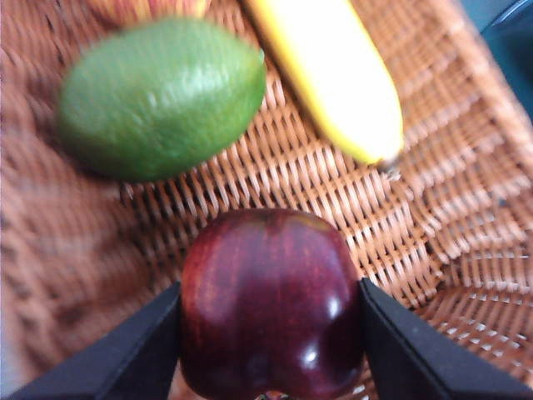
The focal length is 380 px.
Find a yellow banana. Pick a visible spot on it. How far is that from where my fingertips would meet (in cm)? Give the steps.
Where the fingertips would meet: at (275, 291), depth ≈ 12.3 cm
Yellow banana: at (319, 41), depth ≈ 16.5 cm
Forward = object depth − fingertip depth = 16.5 − 12.3 = 4.2 cm
Right of the fingertips ≈ 1.9 cm
Down from the fingertips ≈ -9.9 cm
Total distance = √(forward² + right² + down²) = √(4.2² + 1.9² + (-9.9)²) = 10.9 cm
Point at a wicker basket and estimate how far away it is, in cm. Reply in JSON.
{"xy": [441, 235], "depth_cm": 18.5}
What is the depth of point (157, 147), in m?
0.14
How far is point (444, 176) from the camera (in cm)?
17.5
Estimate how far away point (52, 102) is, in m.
0.16
